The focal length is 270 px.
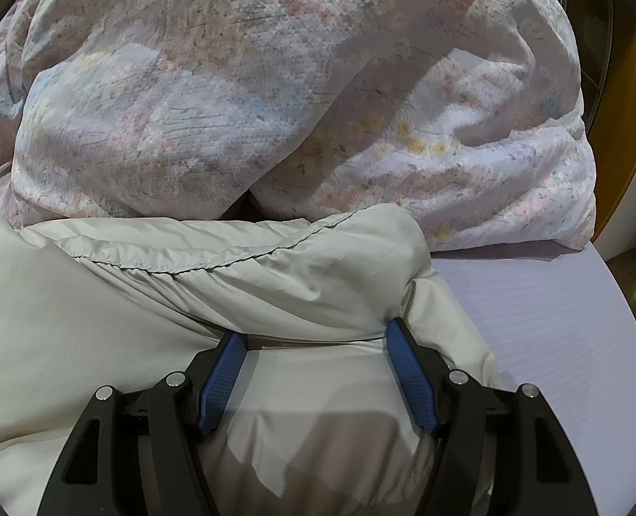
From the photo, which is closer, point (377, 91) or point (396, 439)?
point (396, 439)

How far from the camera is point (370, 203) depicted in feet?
0.48

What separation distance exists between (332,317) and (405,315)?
0.03 metres

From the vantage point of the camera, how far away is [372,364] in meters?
0.11

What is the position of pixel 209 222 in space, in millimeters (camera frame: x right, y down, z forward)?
(-55, -18, 127)

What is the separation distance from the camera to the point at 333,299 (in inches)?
4.05

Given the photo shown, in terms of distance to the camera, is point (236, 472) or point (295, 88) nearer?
point (236, 472)

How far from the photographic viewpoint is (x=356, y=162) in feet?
0.45

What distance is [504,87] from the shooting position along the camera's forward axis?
0.10m

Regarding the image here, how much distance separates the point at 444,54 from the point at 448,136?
0.05 metres

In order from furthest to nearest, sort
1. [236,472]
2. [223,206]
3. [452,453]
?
[223,206]
[236,472]
[452,453]

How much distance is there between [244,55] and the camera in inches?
3.49

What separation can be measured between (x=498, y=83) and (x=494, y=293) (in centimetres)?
13.8

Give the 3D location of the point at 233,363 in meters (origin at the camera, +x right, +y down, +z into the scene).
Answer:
(-0.034, 0.042, 0.097)

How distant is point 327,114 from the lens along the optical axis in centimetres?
12.1

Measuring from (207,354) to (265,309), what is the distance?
2.9 cm

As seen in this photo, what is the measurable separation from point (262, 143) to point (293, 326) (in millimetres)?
83

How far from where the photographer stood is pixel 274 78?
96 mm

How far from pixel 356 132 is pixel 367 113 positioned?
0.47 inches

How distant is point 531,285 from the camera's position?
16.0cm

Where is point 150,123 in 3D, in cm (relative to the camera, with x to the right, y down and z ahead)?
(-8.2, -6.6, 9.9)

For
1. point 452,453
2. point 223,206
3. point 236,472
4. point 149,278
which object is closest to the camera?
point 452,453

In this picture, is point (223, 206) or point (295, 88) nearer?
point (295, 88)
